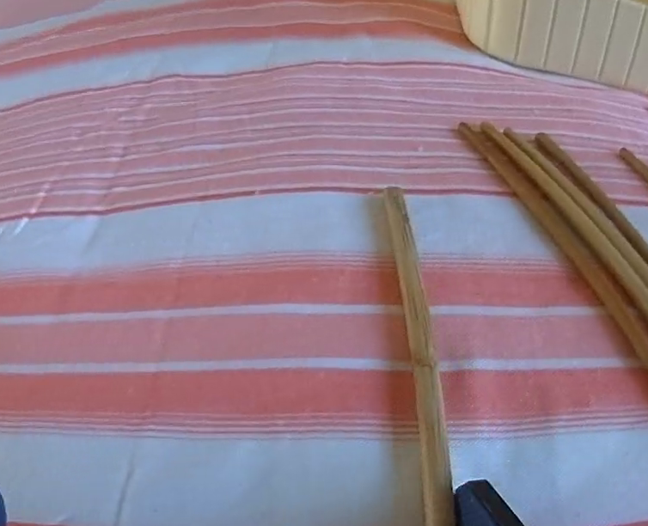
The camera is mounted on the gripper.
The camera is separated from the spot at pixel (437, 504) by 10.7 cm.
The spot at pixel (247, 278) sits 14.9 cm from the camera.
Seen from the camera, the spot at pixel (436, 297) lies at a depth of 14.6 cm.
